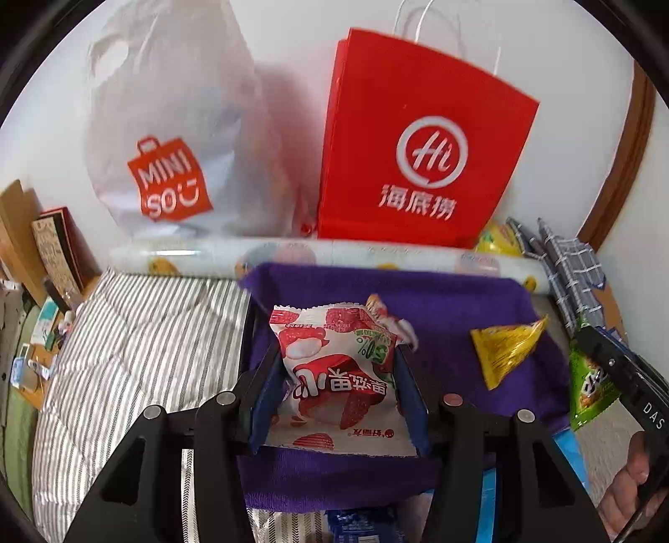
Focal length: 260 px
Which is closer to where the photo was taken from, the point at (520, 288) or the point at (223, 78)? Answer in a sentence.
Looking at the point at (520, 288) and the point at (223, 78), the camera sits closer to the point at (223, 78).
what is distance of the point at (547, 285) to the camera
I need it in centimeters. Answer in a sentence.
The depth of the point at (547, 285) is 32.8 centimetres.
What's the distance from my viewpoint to the point at (254, 255) (centimeters)? Answer in a sentence.
From the look of it, the point at (254, 255) is 24.4 centimetres from the camera.
distance from camera to the point at (143, 356) (centimeters)? Answer in a sentence.
In this image, the depth of the point at (143, 356) is roughly 18.1 centimetres.
